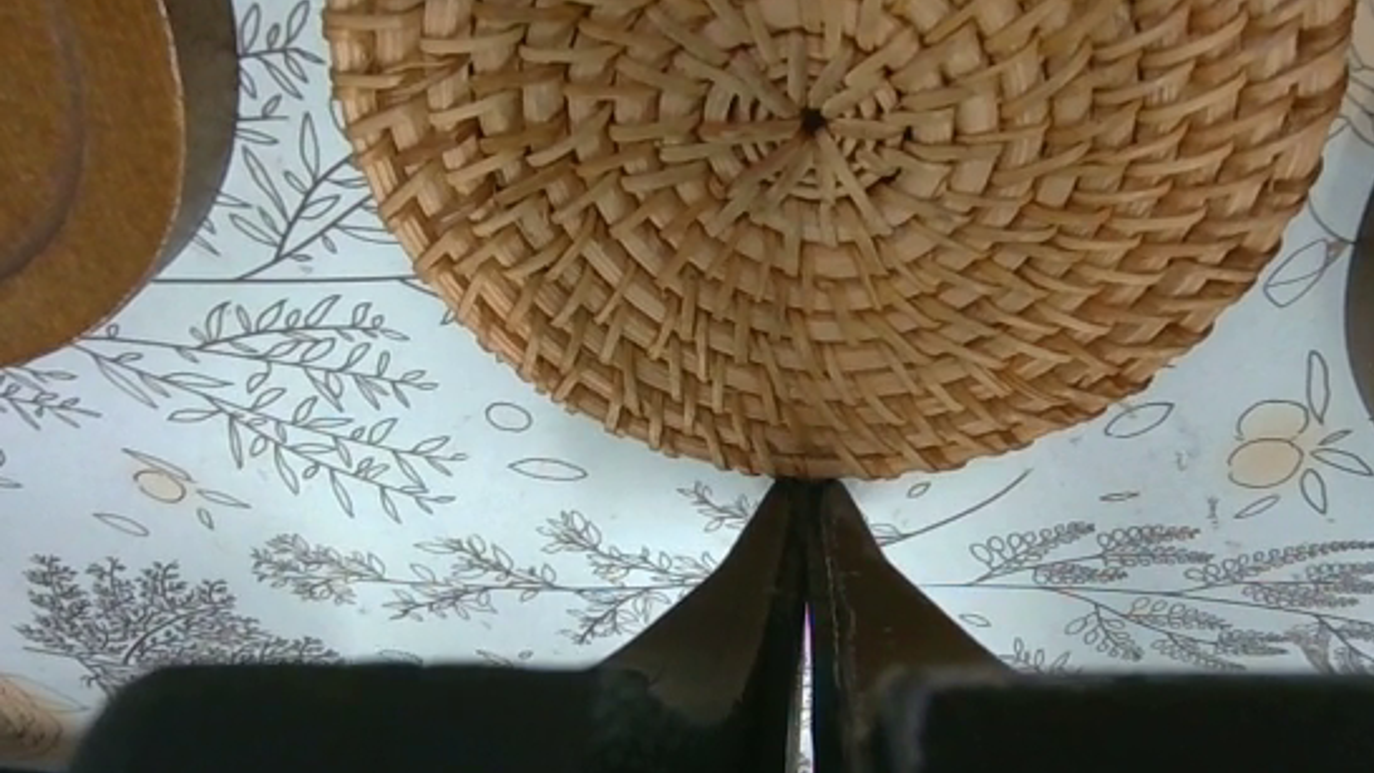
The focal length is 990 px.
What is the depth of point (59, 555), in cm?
16.7
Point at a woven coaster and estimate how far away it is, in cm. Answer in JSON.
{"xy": [819, 86], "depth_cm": 10.4}
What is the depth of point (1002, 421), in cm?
12.9
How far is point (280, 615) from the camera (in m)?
0.175
